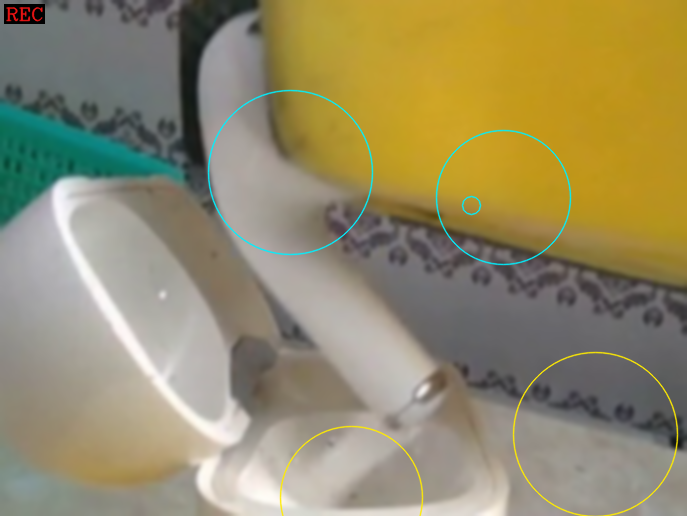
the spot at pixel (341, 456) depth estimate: 7.5cm
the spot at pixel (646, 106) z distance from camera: 6.2cm
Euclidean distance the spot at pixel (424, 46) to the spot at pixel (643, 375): 68.8cm
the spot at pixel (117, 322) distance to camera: 6.2cm
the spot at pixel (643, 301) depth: 69.3cm
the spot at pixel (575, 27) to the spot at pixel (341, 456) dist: 3.4cm
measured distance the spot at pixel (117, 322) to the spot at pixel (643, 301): 66.8cm
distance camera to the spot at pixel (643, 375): 71.6cm
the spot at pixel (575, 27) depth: 6.2cm
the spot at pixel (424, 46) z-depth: 6.5cm
